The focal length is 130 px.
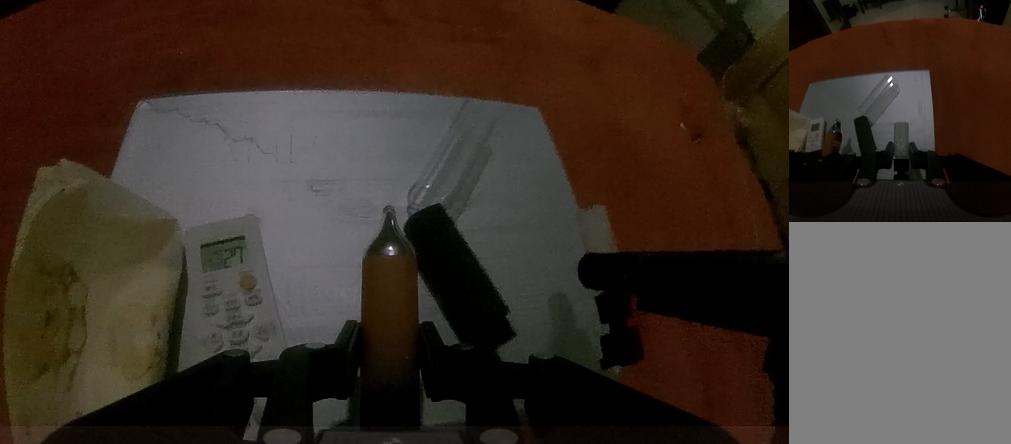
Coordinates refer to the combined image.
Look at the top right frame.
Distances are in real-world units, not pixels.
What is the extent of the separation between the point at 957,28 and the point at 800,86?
0.637 metres

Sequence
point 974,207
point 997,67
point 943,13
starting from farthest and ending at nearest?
point 943,13 → point 997,67 → point 974,207

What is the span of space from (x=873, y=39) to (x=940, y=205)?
0.482 metres

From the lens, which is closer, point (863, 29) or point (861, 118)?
point (861, 118)

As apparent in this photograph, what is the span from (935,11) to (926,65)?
1627 millimetres

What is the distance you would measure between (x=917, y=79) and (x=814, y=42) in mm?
664

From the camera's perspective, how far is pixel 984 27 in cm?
35.5

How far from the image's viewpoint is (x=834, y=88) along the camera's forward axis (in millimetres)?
290

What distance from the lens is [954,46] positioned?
0.326 meters

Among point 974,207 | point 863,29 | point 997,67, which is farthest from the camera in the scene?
point 863,29

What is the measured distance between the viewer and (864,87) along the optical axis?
274mm

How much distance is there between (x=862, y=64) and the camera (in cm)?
35.4

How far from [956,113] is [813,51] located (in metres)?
0.664

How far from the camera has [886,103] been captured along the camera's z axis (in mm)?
243

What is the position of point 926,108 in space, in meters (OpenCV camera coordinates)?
(0.048, -0.005, 0.228)

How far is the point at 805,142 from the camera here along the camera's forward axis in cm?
22.5

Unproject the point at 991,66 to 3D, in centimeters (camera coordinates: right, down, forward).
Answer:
(25.7, -12.9, 28.0)

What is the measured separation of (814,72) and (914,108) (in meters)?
0.419

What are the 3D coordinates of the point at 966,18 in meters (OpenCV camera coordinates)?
(0.817, -1.176, 1.124)

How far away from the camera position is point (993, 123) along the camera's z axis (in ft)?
0.735

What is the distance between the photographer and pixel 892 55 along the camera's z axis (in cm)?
34.7

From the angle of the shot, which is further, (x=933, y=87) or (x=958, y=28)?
(x=958, y=28)

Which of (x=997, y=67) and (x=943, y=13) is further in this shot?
(x=943, y=13)
